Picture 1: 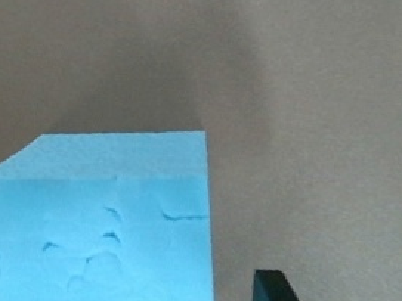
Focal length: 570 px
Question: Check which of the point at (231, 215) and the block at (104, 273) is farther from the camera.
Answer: the point at (231, 215)

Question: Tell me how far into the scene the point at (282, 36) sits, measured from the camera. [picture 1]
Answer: 0.196 meters

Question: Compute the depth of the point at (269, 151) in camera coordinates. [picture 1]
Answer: 0.205 meters

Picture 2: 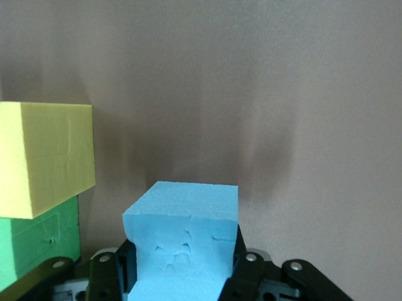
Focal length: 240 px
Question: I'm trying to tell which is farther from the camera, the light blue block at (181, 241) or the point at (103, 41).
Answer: the point at (103, 41)

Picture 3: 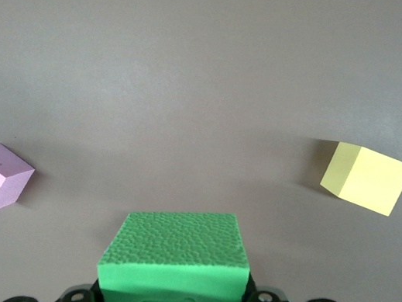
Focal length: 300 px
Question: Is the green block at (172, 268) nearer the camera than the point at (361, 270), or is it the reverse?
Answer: the green block at (172, 268)

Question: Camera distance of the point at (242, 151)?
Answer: 0.393 meters

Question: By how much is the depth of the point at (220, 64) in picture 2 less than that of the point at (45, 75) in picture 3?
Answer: 0.238 meters

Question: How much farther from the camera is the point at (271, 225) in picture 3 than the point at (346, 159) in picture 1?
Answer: 0.197 meters

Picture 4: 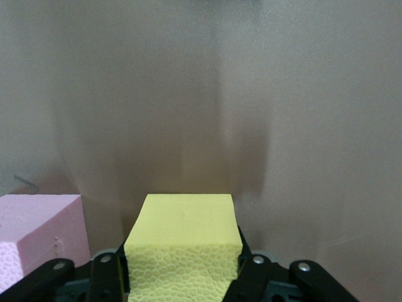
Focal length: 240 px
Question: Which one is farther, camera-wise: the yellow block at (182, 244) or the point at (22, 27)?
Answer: the point at (22, 27)

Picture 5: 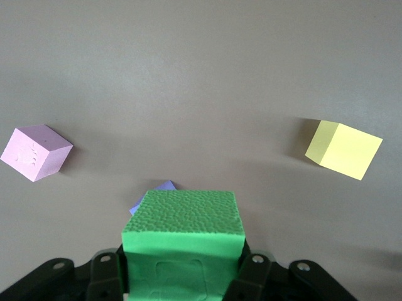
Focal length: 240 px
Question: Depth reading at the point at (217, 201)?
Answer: 0.150 meters

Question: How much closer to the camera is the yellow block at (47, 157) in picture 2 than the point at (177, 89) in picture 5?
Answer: 0.250 meters

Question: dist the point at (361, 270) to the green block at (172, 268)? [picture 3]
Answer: 0.386 meters

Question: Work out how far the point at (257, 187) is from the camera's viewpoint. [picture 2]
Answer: 0.171 meters

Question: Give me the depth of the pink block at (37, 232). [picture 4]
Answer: 0.135 meters

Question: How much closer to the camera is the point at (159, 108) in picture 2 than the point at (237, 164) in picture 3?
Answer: 0.226 meters

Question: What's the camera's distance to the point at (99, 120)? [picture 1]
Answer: 0.202 meters

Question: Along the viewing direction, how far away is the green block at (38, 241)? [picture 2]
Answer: 0.150 meters

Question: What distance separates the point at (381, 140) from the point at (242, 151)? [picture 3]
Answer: 0.175 meters

